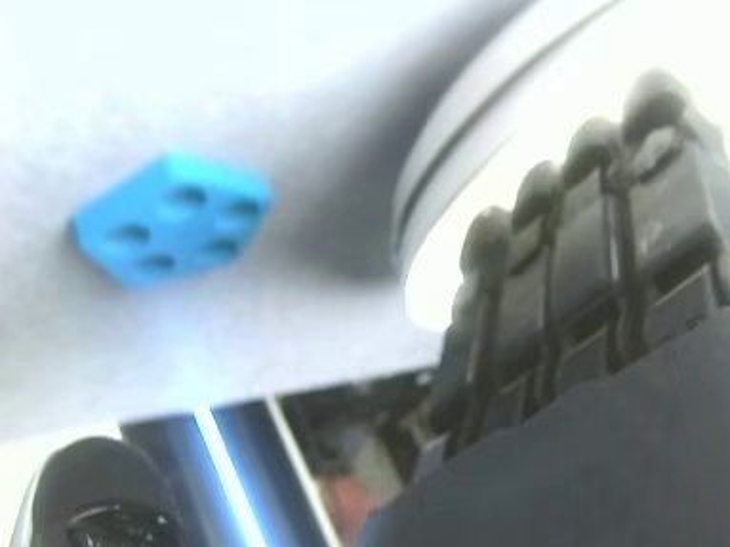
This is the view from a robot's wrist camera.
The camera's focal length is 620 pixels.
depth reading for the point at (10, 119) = 14.1 centimetres.
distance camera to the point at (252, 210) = 19.3 centimetres.
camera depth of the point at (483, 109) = 14.9 centimetres.
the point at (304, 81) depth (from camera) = 16.5 centimetres.
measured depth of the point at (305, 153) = 19.0 centimetres.
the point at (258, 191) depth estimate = 18.6 centimetres.
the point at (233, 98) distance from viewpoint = 16.0 centimetres.
